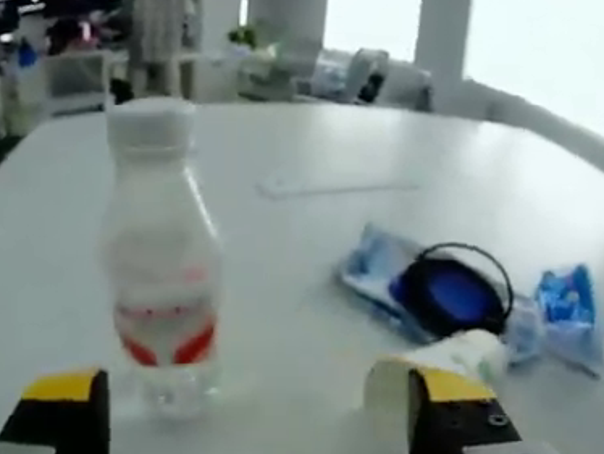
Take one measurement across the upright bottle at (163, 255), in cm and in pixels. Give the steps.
True size ≈ 4.5 cm
Endpoints: (102, 262), (218, 250)
Size in pixels = √((218 - 102)² + (262 - 250)²) = 117 px
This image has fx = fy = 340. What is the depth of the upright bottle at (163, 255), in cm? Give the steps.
Distance from the camera = focal length · true size / size in pixels = 340 · 4.5 / 117 = 13.1 cm
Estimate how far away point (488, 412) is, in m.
0.071
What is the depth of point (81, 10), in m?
2.199
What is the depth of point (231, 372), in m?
0.218
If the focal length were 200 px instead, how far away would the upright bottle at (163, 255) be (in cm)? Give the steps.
Distance from the camera = focal length · true size / size in pixels = 200 · 4.5 / 117 = 7.7 cm
